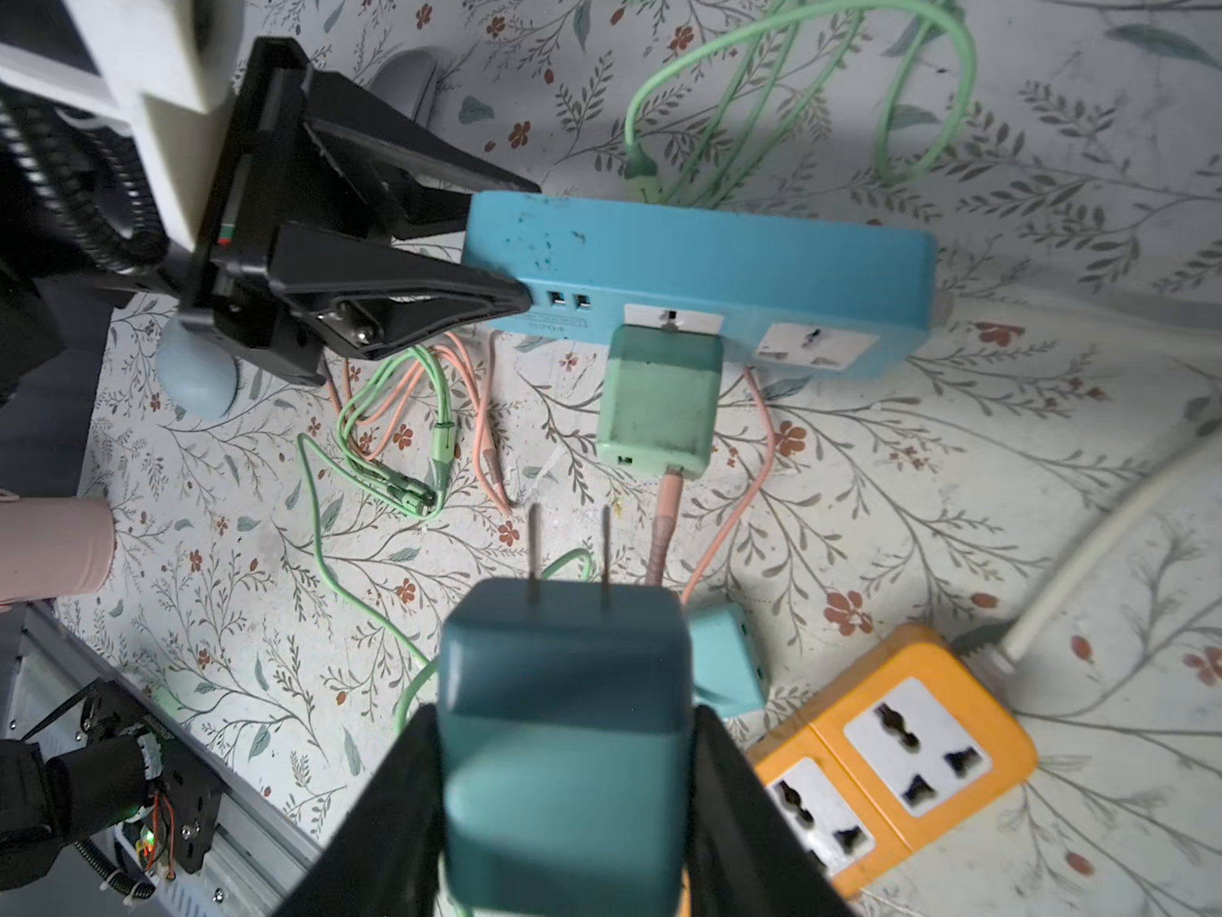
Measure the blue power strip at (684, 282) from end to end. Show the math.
True size ≈ 14.5 cm
Edges: (462, 260), (938, 309)
Size in pixels = √((938 − 462)² + (309 − 260)²) = 479 px
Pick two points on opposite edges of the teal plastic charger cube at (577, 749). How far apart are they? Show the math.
True size ≈ 3.7 cm
Edges: (440, 743), (690, 754)
Size in pixels = √((690 − 440)² + (754 − 743)²) = 250 px
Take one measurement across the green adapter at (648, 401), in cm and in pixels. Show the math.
True size ≈ 3.7 cm
Edges: (601, 396), (716, 410)
Size in pixels = √((716 − 601)² + (410 − 396)²) = 116 px
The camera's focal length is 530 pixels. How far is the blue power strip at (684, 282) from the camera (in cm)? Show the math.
Distance = focal length × true size / size in pixels = 530 × 14.5 / 479 = 16.0 cm
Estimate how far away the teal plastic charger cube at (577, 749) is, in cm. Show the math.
Distance = focal length × true size / size in pixels = 530 × 3.7 / 250 = 7.8 cm
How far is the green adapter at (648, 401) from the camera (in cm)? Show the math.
Distance = focal length × true size / size in pixels = 530 × 3.7 / 116 = 16.9 cm
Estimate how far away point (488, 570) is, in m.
0.320
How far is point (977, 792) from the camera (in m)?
0.181
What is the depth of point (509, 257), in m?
0.168
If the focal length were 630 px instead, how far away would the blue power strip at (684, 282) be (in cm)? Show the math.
Distance = focal length × true size / size in pixels = 630 × 14.5 / 479 = 19.1 cm
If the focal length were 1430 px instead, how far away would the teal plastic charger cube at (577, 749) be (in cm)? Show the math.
Distance = focal length × true size / size in pixels = 1430 × 3.7 / 250 = 21.2 cm
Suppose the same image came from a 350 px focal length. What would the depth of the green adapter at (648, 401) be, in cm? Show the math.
Distance = focal length × true size / size in pixels = 350 × 3.7 / 116 = 11.2 cm
